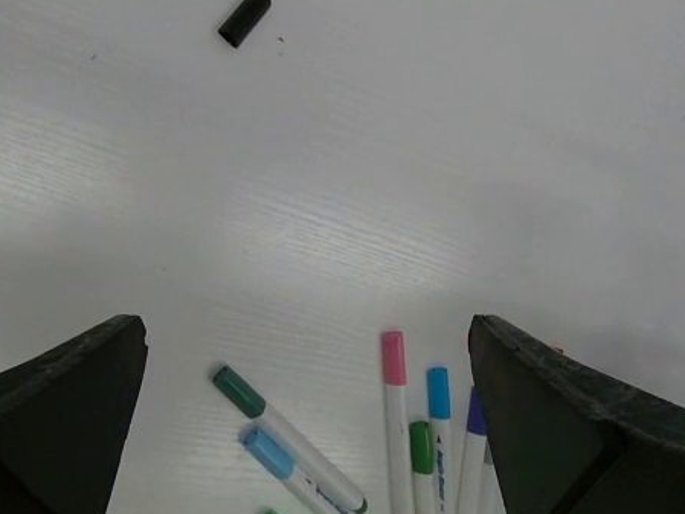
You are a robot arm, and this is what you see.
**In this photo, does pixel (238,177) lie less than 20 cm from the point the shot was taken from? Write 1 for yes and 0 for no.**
0

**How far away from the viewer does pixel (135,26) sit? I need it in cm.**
About 28.3 cm

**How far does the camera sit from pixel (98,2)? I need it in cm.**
About 27.6 cm

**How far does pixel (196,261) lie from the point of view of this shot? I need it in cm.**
About 30.2 cm

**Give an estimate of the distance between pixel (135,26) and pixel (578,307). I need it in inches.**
About 13.0 in

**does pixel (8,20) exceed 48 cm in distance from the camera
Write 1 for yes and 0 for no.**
0

